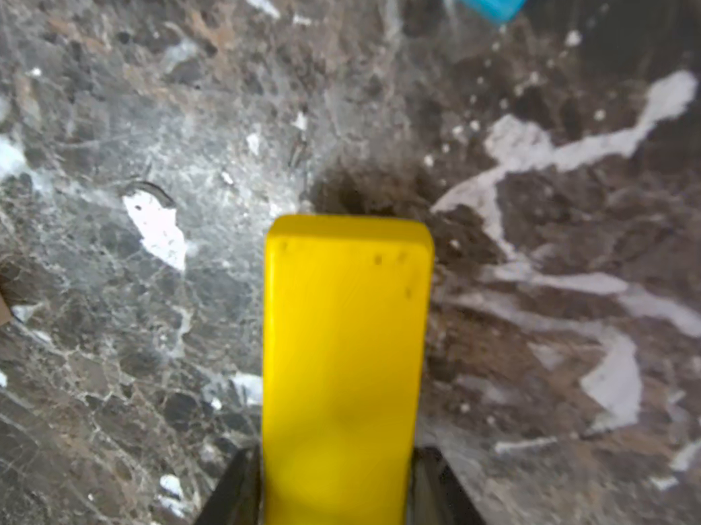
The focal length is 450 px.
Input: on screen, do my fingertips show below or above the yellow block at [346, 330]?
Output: Below.
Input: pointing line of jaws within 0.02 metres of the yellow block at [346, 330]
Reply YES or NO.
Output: NO.
